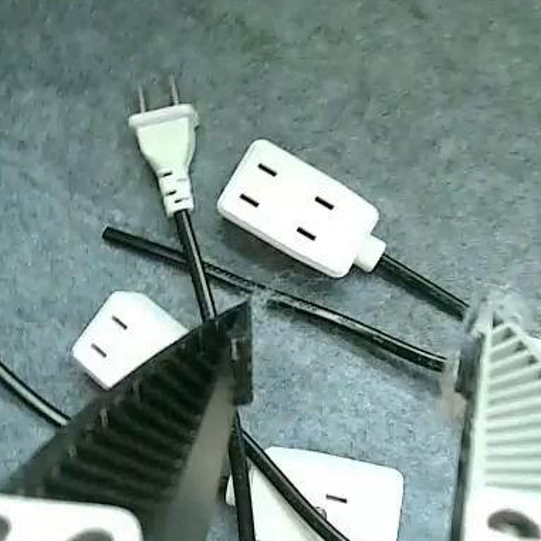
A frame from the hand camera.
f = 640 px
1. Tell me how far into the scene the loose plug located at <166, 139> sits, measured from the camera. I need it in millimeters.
234mm
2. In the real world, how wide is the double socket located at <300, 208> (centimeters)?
3.0cm
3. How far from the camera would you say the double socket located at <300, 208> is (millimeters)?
211mm
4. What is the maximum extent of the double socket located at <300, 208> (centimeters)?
5.3cm
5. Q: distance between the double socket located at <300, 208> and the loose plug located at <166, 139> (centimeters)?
6.0cm
